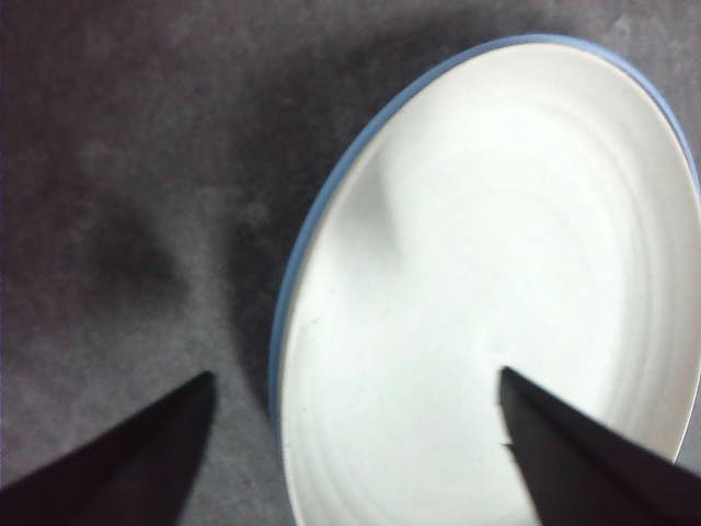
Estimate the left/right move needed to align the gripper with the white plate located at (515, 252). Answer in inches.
2.4 inches right.
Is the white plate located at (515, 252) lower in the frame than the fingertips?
No.
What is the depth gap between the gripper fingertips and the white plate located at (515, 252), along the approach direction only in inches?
3.1 inches.
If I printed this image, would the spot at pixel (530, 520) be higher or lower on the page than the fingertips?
Lower.
